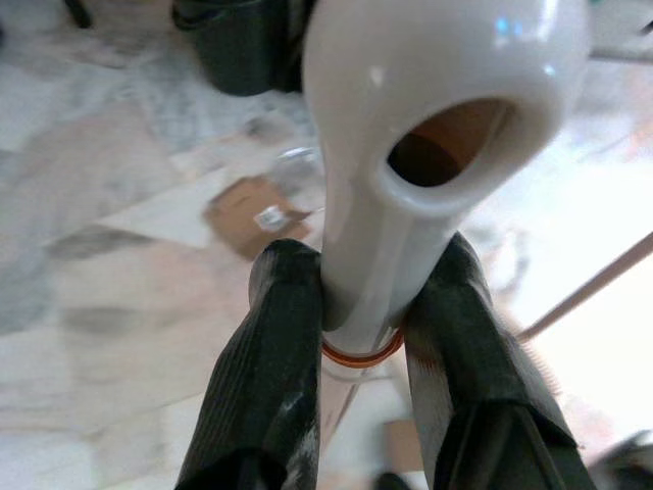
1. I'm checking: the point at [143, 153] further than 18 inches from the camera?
Yes.
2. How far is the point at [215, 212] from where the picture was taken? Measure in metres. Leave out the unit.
0.916
